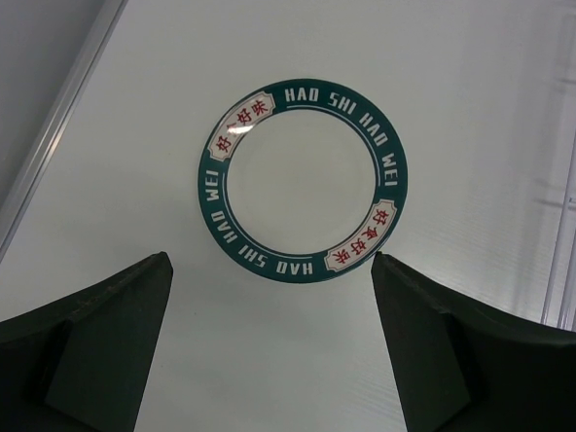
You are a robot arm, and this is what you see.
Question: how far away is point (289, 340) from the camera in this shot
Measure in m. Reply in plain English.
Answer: Point (289, 340) sits 0.319 m from the camera.

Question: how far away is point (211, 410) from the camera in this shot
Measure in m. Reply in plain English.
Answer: Point (211, 410) sits 0.318 m from the camera.

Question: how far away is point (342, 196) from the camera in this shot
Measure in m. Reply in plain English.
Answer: Point (342, 196) sits 0.332 m from the camera.

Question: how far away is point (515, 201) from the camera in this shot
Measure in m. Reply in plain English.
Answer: Point (515, 201) sits 0.316 m from the camera.

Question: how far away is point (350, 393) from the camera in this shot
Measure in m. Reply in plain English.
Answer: Point (350, 393) sits 0.307 m from the camera.

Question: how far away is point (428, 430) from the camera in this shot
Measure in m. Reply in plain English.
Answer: Point (428, 430) sits 0.094 m from the camera.

